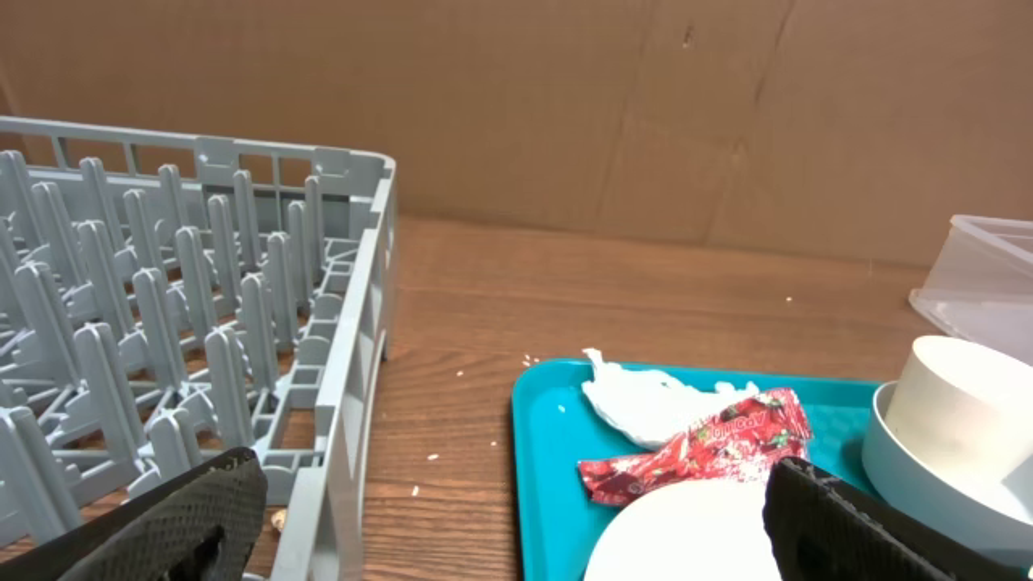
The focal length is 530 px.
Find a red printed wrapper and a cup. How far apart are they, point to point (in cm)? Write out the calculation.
Red printed wrapper: at (748, 436), depth ≈ 30.8 cm
Cup: at (959, 413), depth ≈ 28.6 cm
Offset across the image ≈ 11.0 cm
Depth offset = 30.8 - 28.6 = 2.2 cm
Total distance = √(offset across the image² + depth offset²) = √(11.0² + 2.2²) = 11.2 cm
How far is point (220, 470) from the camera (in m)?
0.082
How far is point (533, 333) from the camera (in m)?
0.438
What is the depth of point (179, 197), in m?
0.397
